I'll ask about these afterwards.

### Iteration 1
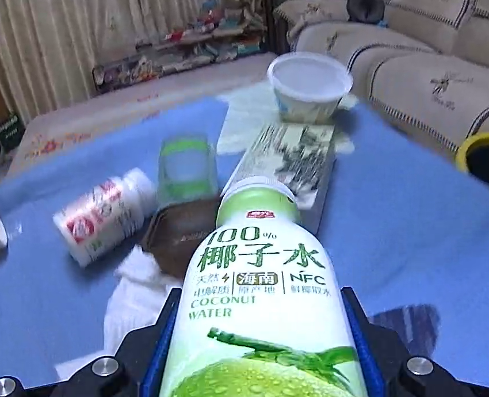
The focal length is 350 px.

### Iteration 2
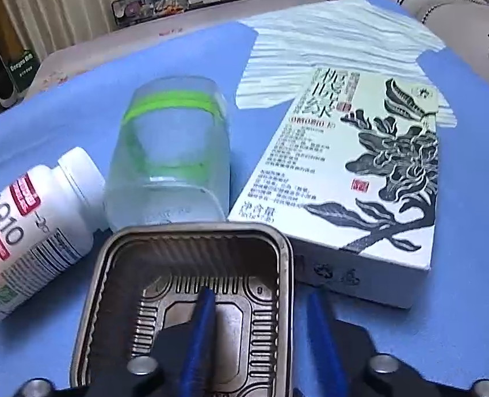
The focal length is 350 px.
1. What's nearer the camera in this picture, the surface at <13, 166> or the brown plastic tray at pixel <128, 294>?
The brown plastic tray at pixel <128, 294>
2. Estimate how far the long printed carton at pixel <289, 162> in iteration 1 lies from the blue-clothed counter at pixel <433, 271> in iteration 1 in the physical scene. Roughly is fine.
About 6 inches
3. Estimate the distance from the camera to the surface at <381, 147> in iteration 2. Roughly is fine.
About 5 inches
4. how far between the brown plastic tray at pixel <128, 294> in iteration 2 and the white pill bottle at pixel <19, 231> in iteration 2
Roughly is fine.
About 2 inches
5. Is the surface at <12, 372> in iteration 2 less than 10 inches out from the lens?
Yep
